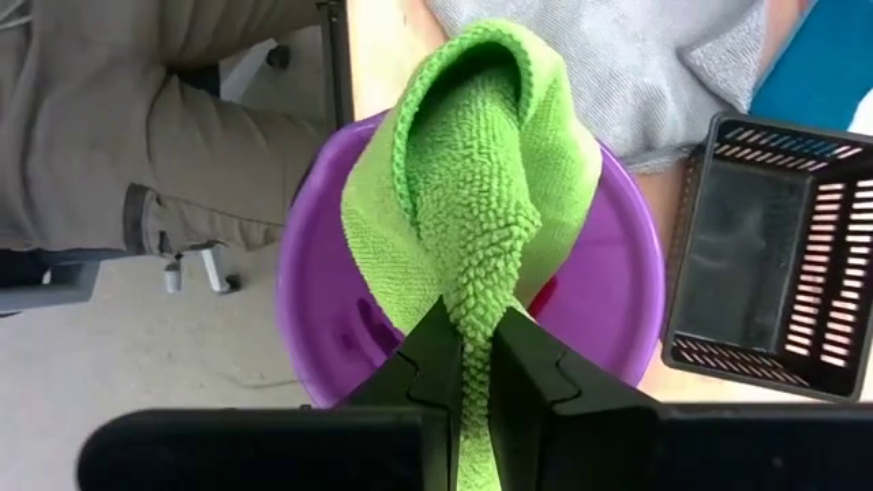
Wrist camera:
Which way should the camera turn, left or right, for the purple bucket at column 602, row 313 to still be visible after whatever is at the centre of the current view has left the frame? Right
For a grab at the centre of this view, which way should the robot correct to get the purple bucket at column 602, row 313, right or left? Right
